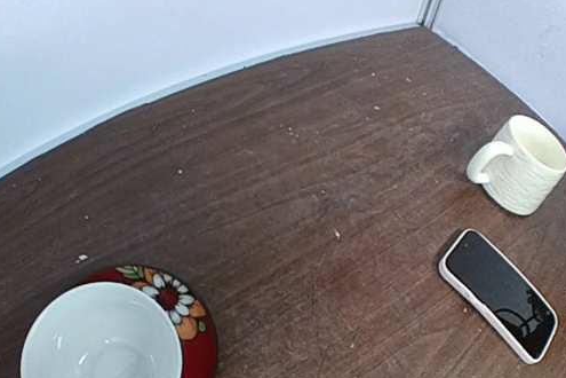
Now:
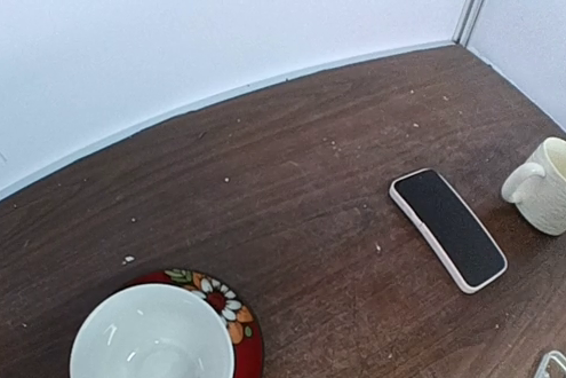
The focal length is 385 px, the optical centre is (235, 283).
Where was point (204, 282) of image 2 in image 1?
[156, 277]
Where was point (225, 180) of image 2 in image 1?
[179, 172]
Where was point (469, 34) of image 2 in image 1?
[433, 16]
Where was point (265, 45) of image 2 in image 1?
[220, 33]
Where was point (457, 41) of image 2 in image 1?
[422, 23]
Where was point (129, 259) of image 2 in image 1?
[83, 257]
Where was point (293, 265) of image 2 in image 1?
[248, 255]
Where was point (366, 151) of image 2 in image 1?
[324, 136]
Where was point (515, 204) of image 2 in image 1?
[481, 184]
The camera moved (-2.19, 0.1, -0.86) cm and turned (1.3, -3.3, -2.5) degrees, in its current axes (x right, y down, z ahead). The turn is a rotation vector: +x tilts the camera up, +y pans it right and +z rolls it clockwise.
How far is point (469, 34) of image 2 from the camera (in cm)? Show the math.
In image 1: (433, 16)
Lens distortion: too large to triangulate
Estimated depth ≈ 59.9 cm
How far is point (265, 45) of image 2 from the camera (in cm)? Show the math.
In image 1: (220, 33)
Lens distortion: too large to triangulate
Estimated depth ≈ 46.9 cm
